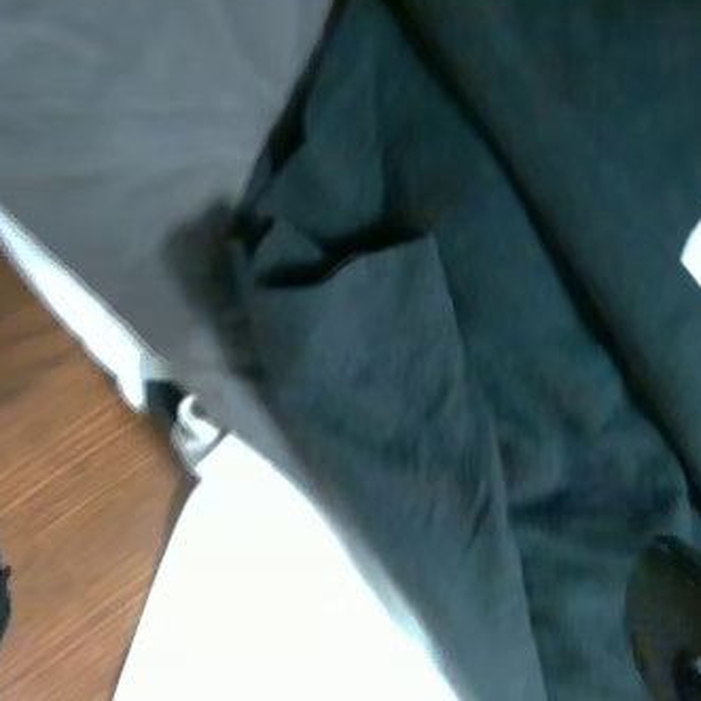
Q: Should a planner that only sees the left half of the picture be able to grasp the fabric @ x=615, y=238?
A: no
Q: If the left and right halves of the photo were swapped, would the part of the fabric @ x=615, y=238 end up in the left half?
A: yes
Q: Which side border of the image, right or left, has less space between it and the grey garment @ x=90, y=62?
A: left
